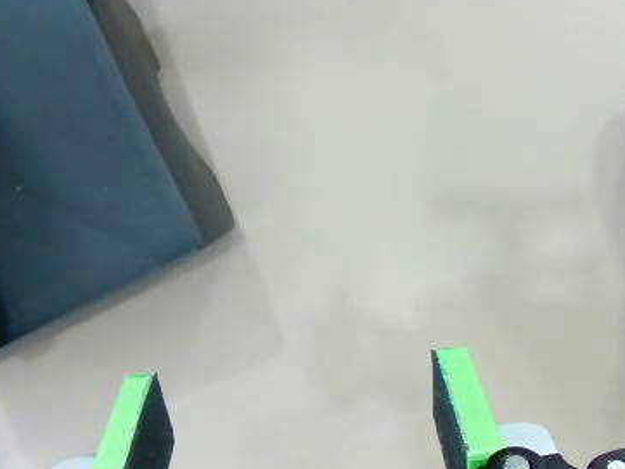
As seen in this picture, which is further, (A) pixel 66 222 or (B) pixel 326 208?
(B) pixel 326 208

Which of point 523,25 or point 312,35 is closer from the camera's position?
point 523,25

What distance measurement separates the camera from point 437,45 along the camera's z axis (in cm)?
35.6

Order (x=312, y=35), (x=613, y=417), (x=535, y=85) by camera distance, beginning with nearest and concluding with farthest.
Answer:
(x=613, y=417) → (x=535, y=85) → (x=312, y=35)

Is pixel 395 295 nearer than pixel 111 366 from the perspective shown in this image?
Yes

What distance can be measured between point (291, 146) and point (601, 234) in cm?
18.8

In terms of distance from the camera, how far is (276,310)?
0.368 metres

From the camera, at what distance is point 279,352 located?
36.6 cm

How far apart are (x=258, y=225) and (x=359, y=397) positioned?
0.384 ft

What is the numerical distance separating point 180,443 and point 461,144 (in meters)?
0.250

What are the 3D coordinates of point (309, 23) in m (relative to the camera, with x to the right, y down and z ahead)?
(-0.002, -0.131, 0.376)

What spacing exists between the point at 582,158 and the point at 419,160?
9.4 centimetres

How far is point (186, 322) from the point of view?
38.1 centimetres

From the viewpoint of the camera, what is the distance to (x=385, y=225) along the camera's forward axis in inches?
14.03

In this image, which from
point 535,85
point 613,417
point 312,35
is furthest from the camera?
point 312,35

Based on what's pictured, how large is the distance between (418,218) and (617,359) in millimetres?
140

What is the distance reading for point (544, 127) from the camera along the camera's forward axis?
0.338m

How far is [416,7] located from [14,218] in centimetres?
26.8

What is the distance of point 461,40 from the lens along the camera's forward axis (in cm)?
35.3

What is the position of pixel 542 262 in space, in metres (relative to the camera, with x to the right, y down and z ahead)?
(0.128, 0.016, 0.334)

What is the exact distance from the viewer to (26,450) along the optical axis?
404 mm

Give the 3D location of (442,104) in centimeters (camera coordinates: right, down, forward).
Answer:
(7.5, -7.5, 35.3)

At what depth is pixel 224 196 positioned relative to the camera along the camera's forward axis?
381 mm
